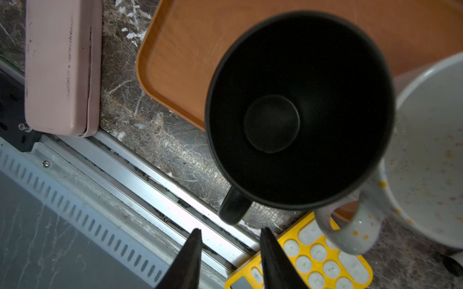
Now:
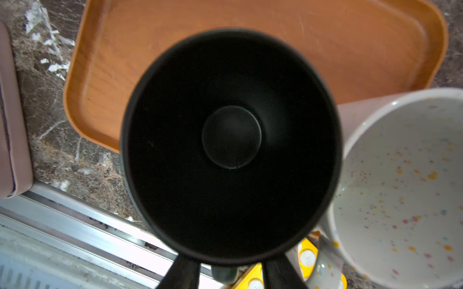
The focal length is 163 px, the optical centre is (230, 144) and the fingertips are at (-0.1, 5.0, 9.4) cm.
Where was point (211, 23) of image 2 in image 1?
[269, 6]
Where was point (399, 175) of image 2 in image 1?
[448, 159]
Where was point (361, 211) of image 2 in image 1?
[401, 193]
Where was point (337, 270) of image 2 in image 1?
[376, 223]
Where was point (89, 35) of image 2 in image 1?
[164, 10]
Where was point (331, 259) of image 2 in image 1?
[371, 211]
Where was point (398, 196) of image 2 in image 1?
[446, 178]
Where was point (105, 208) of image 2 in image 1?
[150, 161]
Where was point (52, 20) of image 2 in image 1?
out of view
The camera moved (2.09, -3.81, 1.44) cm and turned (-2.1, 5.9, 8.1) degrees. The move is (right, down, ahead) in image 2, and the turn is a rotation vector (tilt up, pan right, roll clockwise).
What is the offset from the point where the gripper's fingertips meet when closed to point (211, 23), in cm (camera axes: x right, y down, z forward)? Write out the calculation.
In image 1: (269, 6)
Lens distortion: small, but non-square pixels can throw off triangulation
Estimated depth: about 15.3 cm
Right of the camera: about -1.7 cm
Down from the camera: about -10.8 cm
From the fingertips = (right, down, depth) - fingertips = (-1.7, -10.8, 15.3) - (-0.1, 5.0, 9.4) = (-1.6, -15.8, 5.9) cm
Is that point where the fingertips would close? no
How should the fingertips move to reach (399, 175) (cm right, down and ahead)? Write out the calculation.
In image 1: (448, 159)
Lens distortion: small
Corrected for the turn = (448, 159) rotated by (2.1, -5.9, -8.1) degrees = (406, 125)
Disparity in y = 125 - 175 = -50 px
Pixels from centre = 125 - 144 = -19 px
Depth = (focal length * move down - pixels from centre * move ahead) / disparity = (163 * (-3.81) - (-19) * 1.44) / (-50) = (-621.03 - (-27.36)) / (-50) = -593.67 / (-50) = 11.9 cm
Right of the camera: about 12.5 cm
Down from the camera: about 2.1 cm
From the fingertips = (right, down, depth) - fingertips = (12.5, 2.1, 11.9) - (-0.1, 5.0, 9.4) = (12.6, -2.9, 2.5) cm
Is that point where the fingertips would close? no
